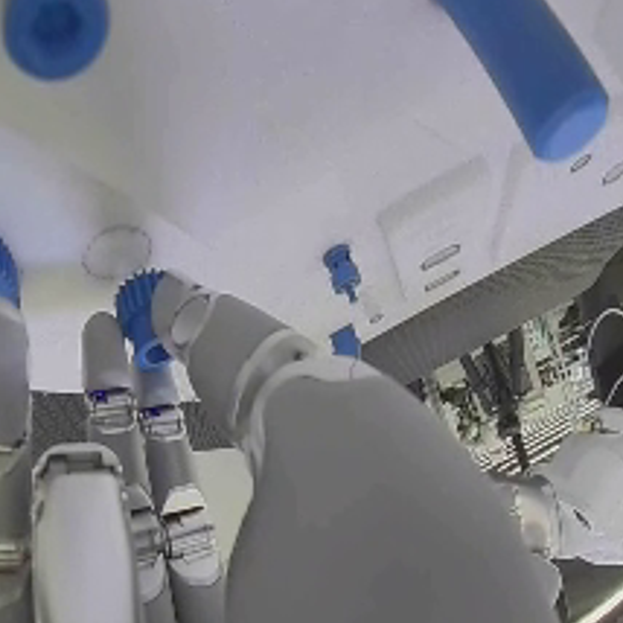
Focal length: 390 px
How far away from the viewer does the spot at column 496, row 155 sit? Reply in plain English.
I'd estimate 16.7 centimeters.
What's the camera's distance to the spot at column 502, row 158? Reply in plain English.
Roughly 17.0 centimeters.
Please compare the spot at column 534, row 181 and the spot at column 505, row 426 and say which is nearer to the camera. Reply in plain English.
The spot at column 534, row 181 is in front.
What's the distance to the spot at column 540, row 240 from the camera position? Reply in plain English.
28.8 centimeters from the camera.
